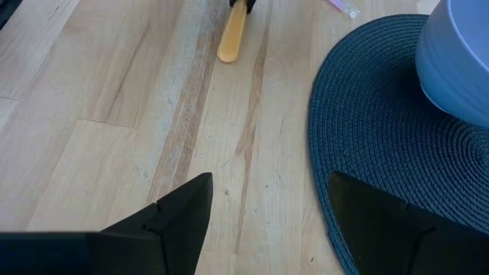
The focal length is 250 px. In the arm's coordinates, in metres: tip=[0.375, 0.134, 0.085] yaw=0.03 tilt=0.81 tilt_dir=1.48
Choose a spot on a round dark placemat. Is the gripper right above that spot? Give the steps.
Round dark placemat: at (384, 138)
Going straight down, the gripper lands at: (245, 212)
Error right in the image ≈ 0.131 m
Error up in the image ≈ 0.069 m
Image right, in the arm's axes = (cos(yaw), sin(yaw)) = (cos(0.03), sin(0.03)) = (1.000, 0.030)
Image up, in the arm's axes = (-sin(yaw), cos(yaw)) = (-0.030, 1.000)
Move = error right × image right + error up × image up = 0.131 × (1.000, 0.030) + 0.069 × (-0.030, 1.000) = (0.129, 0.073) m
Target = tip + move = (0.375, 0.134) + (0.129, 0.073) = (0.504, 0.207) m
Distance to move = √(0.129² + 0.073²) = 0.148 m
Lined up (within 0.02 m)? 0.148 ≥ 0.02, so no
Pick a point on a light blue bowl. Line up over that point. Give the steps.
Light blue bowl: at (452, 50)
Going straight down, the gripper lands at: (245, 212)
Error right in the image ≈ 0.152 m
Error up in the image ≈ 0.112 m
Image right, in the arm's axes = (cos(yaw), sin(yaw)) = (cos(0.03), sin(0.03)) = (1.000, 0.030)
Image up, in the arm's axes = (-sin(yaw), cos(yaw)) = (-0.030, 1.000)
Move = error right × image right + error up × image up = 0.152 × (1.000, 0.030) + 0.112 × (-0.030, 1.000) = (0.149, 0.117) m
Target = tip + move = (0.375, 0.134) + (0.149, 0.117) = (0.524, 0.251) m
Distance to move = √(0.149² + 0.117²) = 0.189 m
Lined up before the move (within 0.02 m)? 0.189 ≥ 0.02, so no
